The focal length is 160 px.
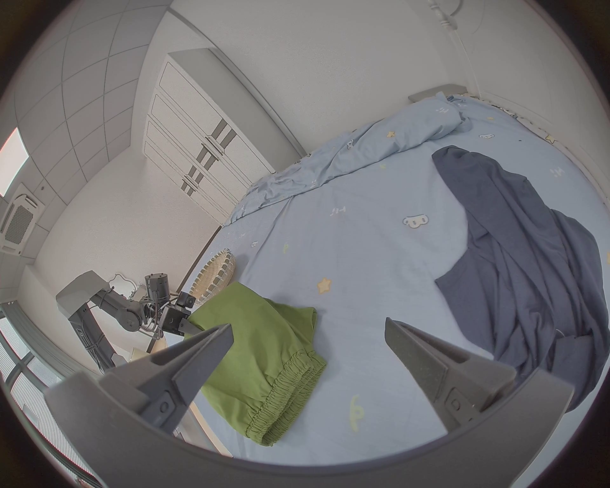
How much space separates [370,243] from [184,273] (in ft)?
11.893

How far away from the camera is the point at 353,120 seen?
4.038 ft

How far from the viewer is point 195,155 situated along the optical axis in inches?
56.63

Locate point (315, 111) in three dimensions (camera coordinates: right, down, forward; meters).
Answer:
(0.102, -1.229, 1.268)

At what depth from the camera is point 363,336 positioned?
0.229 meters

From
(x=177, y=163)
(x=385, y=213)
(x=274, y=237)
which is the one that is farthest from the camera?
(x=177, y=163)

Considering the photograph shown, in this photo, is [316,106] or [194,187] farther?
[194,187]

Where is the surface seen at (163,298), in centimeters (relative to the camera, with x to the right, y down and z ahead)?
(-32.2, 12.4, 29.5)

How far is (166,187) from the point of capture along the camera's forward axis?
8.195ft

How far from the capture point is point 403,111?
51.8 cm

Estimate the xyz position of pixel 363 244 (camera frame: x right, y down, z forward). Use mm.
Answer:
(129, -1, 349)

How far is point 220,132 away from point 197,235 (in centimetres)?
254.7

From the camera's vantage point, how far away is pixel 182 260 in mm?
2822

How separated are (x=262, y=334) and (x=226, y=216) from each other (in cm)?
231.6

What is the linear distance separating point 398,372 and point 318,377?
12.2cm

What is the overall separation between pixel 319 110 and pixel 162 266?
11.500 ft

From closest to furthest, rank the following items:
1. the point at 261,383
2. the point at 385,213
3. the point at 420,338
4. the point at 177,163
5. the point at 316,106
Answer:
1. the point at 420,338
2. the point at 261,383
3. the point at 385,213
4. the point at 316,106
5. the point at 177,163

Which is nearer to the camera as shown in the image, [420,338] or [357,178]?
[420,338]

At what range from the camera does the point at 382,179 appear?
0.447 m

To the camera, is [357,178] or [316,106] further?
[316,106]

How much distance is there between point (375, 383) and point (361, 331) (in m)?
0.083

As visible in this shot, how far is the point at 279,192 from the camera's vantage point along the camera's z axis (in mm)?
861

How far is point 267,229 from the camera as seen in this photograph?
0.714 metres
